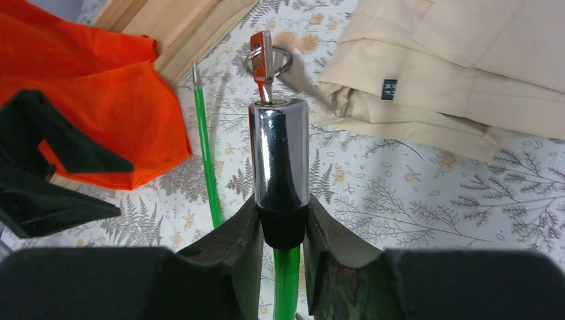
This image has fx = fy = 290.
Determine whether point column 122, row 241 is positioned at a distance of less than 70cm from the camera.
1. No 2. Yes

2

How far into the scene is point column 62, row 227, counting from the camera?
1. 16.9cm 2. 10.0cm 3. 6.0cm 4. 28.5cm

4

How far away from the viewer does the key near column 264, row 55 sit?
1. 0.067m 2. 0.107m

2

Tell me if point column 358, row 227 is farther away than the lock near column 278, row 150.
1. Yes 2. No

1

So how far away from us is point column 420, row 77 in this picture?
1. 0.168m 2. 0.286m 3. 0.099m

2

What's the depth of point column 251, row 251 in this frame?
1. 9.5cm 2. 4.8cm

1

